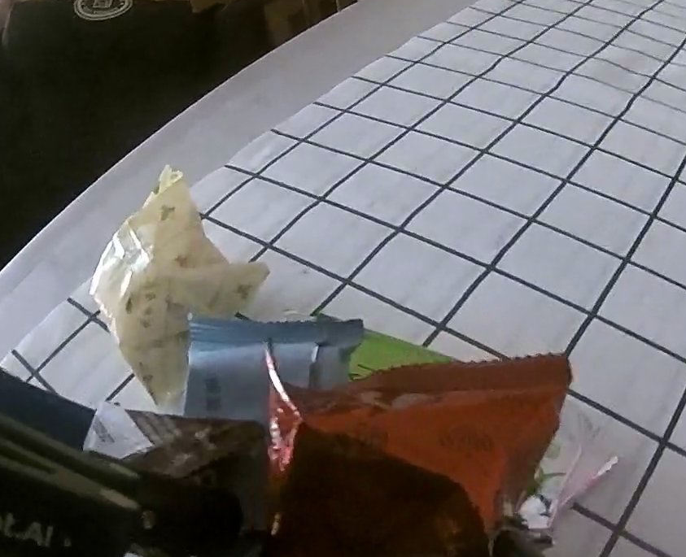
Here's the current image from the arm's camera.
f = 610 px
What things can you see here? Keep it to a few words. Several wrappers, checked tablecloth, dark gripper
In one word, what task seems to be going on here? Grasping
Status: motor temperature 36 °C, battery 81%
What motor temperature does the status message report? 36 °C
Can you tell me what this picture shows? A dark gripper is close to a group of colorful wrappers on a table covered with a white cloth with dark grid lines.
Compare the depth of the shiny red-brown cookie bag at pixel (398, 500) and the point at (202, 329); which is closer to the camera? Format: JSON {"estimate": "shiny red-brown cookie bag at pixel (398, 500)"}
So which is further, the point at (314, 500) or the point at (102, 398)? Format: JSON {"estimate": "point at (102, 398)"}
